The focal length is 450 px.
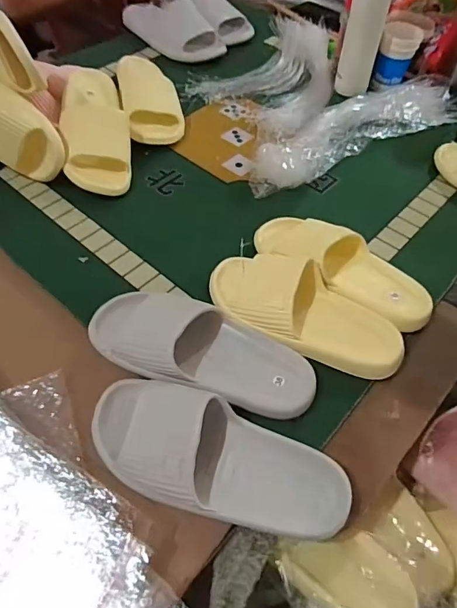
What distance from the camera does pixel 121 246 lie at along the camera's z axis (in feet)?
2.055

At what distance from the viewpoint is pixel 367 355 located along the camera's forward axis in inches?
20.37

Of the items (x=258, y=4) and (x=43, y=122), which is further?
(x=258, y=4)

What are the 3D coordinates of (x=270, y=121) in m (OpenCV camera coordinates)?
(0.074, -0.317, 0.782)

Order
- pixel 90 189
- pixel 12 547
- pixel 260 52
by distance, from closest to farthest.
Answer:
pixel 12 547 → pixel 90 189 → pixel 260 52

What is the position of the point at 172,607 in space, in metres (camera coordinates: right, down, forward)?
(-0.046, 0.250, 0.369)

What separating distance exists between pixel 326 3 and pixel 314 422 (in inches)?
42.16

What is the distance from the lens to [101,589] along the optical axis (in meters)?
0.365

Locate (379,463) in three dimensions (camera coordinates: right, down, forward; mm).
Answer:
(154, 163, 460)

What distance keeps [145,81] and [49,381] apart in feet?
1.902

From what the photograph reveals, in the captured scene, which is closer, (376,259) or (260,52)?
(376,259)

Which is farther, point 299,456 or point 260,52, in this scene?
point 260,52

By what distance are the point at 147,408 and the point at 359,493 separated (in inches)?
8.83

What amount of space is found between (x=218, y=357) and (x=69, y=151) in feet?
1.283

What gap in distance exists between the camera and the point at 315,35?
100.4 centimetres

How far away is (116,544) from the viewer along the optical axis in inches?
15.07

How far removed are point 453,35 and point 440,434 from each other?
77.8 centimetres

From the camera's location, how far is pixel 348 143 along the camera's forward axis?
770 mm

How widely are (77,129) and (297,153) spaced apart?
1.086ft

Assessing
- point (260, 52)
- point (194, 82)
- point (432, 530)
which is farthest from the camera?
point (260, 52)

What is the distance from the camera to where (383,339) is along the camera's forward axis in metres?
0.524

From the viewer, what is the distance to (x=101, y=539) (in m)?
0.386

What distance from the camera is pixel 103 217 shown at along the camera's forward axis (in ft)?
2.161
